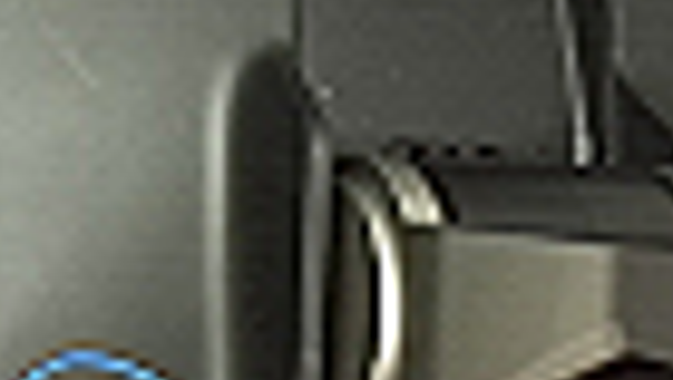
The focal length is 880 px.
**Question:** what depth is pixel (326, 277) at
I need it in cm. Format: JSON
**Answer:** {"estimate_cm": 38.5}

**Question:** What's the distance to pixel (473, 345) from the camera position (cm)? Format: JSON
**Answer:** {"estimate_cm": 31.4}

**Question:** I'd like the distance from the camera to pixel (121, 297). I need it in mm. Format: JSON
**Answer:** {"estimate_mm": 385}

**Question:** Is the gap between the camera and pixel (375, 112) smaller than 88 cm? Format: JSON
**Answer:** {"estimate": true}

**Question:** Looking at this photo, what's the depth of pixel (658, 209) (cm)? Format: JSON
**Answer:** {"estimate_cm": 40.3}

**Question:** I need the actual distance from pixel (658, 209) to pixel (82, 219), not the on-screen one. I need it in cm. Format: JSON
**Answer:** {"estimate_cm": 25.3}

